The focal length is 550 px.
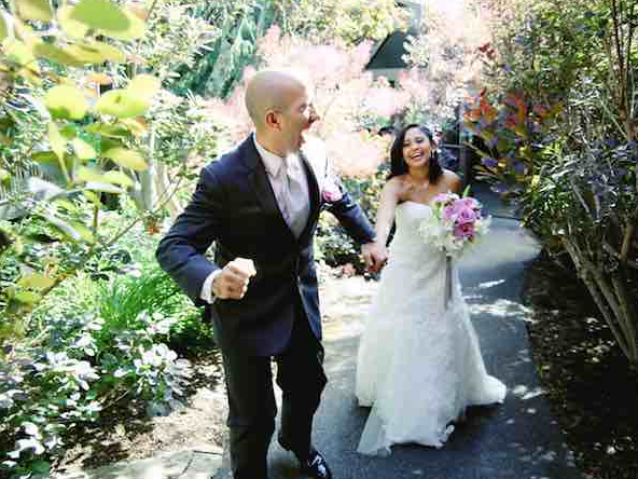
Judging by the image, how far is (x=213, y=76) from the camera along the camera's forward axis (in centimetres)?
955

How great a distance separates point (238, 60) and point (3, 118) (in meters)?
9.13

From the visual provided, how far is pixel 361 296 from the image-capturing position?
6999 millimetres

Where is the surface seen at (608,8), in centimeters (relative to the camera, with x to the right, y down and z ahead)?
(171, -136, 328)

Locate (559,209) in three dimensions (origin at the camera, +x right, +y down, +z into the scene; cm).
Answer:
(135, -17, 312)

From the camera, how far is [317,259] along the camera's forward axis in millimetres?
7300

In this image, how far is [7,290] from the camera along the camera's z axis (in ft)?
4.75

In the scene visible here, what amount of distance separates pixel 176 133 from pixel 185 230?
2839 millimetres

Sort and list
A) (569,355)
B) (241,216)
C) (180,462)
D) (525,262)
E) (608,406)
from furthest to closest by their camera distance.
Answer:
(525,262)
(569,355)
(608,406)
(180,462)
(241,216)

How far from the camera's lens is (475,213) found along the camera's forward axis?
3583 millimetres

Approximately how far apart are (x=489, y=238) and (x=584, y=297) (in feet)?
11.5

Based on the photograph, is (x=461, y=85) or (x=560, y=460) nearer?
(x=560, y=460)

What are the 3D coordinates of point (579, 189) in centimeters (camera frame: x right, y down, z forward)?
(135, -26, 289)

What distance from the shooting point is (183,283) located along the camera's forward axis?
1.99 meters

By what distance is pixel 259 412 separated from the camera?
252 centimetres

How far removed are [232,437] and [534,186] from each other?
2.41 m

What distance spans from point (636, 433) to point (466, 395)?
1011 millimetres

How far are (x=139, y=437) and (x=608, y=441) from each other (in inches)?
113

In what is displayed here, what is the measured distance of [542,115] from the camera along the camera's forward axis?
4568 mm

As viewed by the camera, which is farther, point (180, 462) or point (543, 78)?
point (543, 78)

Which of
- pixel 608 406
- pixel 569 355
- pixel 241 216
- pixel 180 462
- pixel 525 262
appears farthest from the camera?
pixel 525 262

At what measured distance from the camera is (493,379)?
408 centimetres

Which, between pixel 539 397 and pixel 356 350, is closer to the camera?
pixel 539 397
